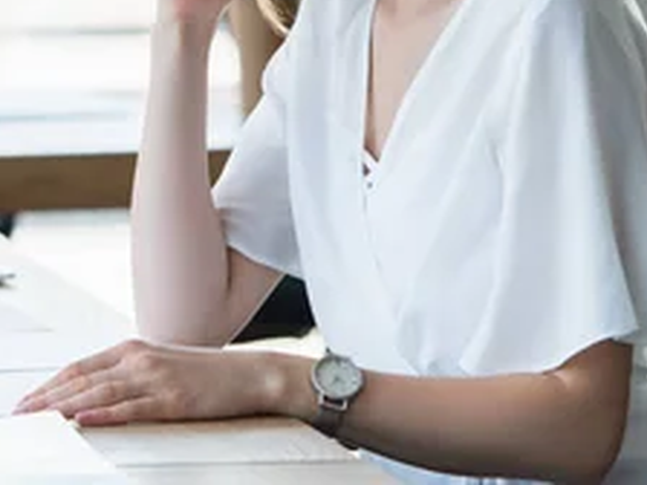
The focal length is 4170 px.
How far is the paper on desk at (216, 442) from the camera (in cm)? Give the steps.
Edge pixels: (90, 446), (333, 440)
Actual span ≈ 16.1 cm
Span in the image = √((333 - 90)² + (446 - 440)²) = 243 px
Distance from the camera = focal length × actual span / span in the image = 4170 × 16.1 / 243 = 276.3 cm
